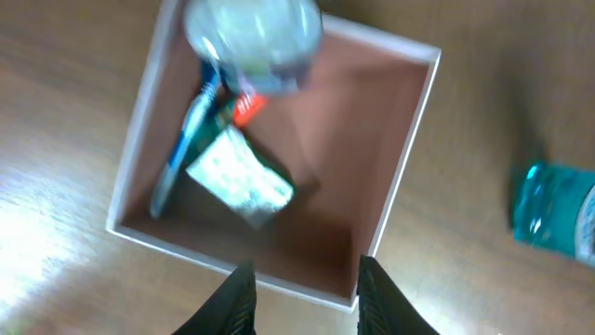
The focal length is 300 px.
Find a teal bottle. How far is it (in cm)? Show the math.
Position in the image: (554, 190)
Endpoints: (553, 165), (553, 249)
Size in the image = 249 - 165 = 84 px
Physical size ≈ 7.3 cm
Distance from the camera = focal length × physical size / size in the image = 300 × 7.3 / 84 = 26.1 cm
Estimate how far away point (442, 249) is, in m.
0.303
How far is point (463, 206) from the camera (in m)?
0.299
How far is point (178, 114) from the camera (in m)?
0.273
